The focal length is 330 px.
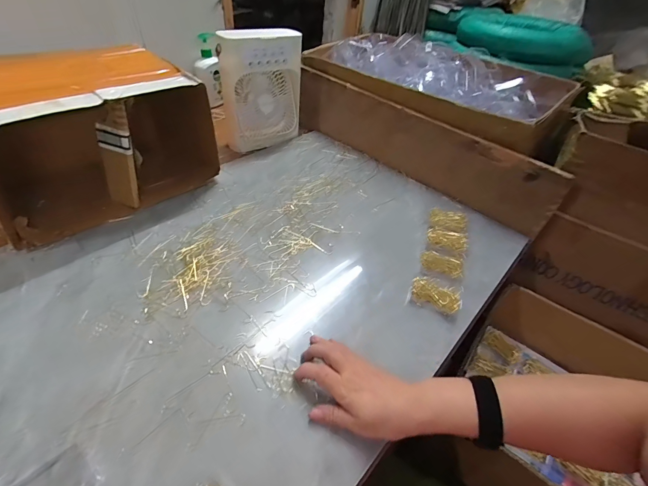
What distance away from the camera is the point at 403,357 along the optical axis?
45.3 cm

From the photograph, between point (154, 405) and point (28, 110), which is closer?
point (154, 405)

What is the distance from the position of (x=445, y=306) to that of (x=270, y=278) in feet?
0.903

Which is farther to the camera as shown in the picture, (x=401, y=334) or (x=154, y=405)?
(x=401, y=334)

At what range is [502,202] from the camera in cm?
66.4

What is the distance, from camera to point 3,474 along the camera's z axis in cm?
31.8

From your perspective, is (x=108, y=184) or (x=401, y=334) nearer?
(x=401, y=334)

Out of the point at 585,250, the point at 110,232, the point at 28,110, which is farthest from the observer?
the point at 585,250

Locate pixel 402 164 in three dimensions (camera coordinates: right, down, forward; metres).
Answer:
(0.200, -0.199, 0.843)

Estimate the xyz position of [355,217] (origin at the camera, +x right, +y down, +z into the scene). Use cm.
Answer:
(6.5, -5.2, 67.7)

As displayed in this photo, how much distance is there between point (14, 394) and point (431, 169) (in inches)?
31.44

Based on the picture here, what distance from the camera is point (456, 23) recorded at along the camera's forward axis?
57.74 inches

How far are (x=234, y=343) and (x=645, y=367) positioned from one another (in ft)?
2.373

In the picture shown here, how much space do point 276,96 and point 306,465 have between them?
782mm

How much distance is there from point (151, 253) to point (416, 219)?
50.6cm

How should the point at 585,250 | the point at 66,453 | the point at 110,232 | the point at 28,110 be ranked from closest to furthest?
the point at 66,453 < the point at 28,110 < the point at 110,232 < the point at 585,250

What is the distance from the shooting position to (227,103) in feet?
2.589

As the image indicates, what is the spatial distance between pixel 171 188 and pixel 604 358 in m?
0.910

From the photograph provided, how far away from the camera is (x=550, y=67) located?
4.812ft

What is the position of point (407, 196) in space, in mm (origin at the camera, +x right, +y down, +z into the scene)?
(190, -106, 754)

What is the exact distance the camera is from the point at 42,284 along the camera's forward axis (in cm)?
48.2

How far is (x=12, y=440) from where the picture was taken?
34.1 cm

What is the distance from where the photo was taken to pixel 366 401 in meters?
0.360
